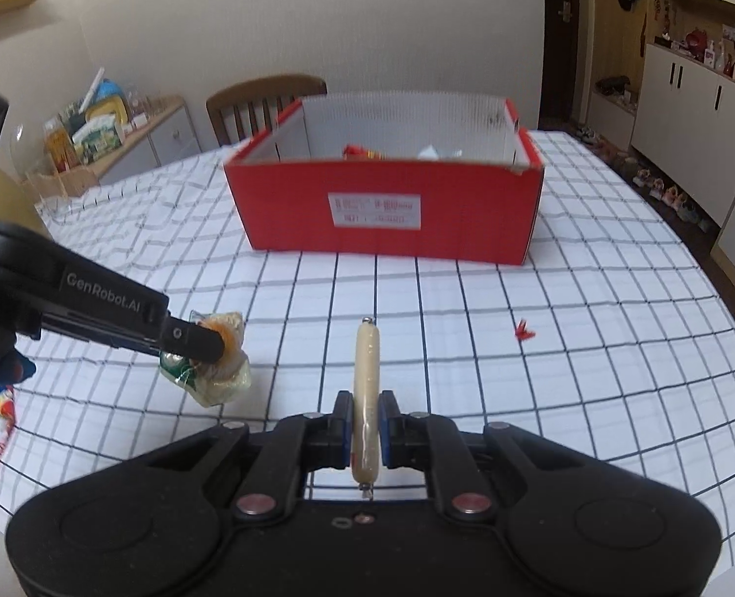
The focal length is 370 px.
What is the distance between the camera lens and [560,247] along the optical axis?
339 mm

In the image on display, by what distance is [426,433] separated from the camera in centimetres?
9.0

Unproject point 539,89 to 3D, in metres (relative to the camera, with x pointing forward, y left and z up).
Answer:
(1.070, -0.628, 0.773)

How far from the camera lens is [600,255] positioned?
0.33 meters

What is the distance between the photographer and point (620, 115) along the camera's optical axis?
6.241 ft

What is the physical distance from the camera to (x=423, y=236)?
32.1 cm

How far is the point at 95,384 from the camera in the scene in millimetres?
272

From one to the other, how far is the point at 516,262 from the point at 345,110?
0.30 metres

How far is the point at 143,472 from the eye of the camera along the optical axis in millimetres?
57

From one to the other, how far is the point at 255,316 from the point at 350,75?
1062 mm

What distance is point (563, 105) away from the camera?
244.6 centimetres

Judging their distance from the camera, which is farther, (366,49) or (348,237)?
(366,49)

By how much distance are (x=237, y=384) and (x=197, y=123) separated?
1.26 metres

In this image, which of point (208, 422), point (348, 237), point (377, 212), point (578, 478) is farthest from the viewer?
point (348, 237)

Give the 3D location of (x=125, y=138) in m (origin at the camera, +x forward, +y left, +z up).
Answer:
(0.827, 0.709, 0.480)

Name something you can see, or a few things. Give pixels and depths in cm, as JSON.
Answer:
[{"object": "wooden chair", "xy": [266, 105], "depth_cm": 108.6}, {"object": "thin beige sausage stick", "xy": [366, 397], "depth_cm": 12.7}, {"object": "box", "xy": [383, 210], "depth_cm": 30.8}, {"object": "small red scrap", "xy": [524, 330], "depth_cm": 27.1}]

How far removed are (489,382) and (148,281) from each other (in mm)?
369

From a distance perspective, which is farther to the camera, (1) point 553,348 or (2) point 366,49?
(2) point 366,49
